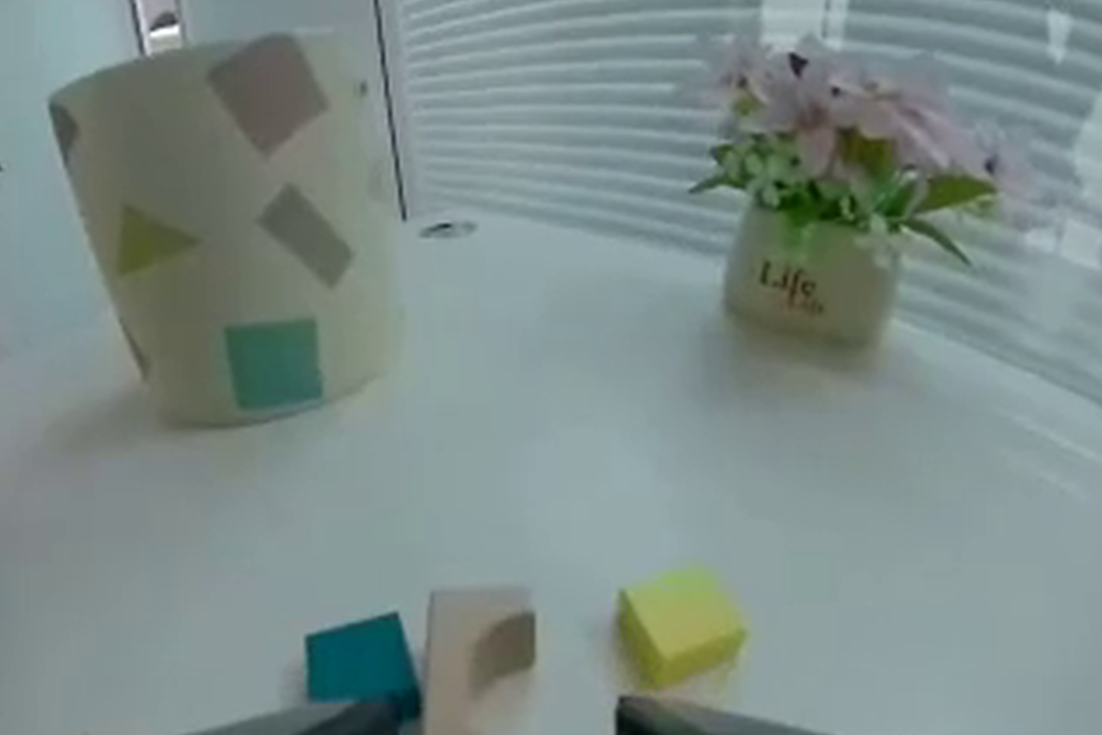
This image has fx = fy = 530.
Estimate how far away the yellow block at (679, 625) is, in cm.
16.5
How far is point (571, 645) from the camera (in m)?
0.167
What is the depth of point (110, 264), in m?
0.217
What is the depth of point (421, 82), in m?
0.639
